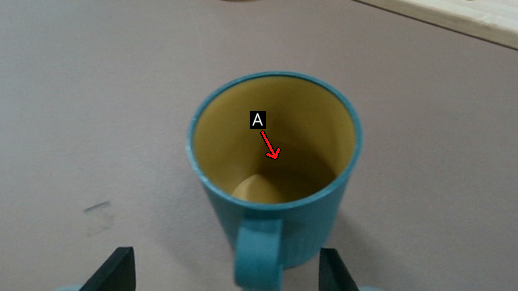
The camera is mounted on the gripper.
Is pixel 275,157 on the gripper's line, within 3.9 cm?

no

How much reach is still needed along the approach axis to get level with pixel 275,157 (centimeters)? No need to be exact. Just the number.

8

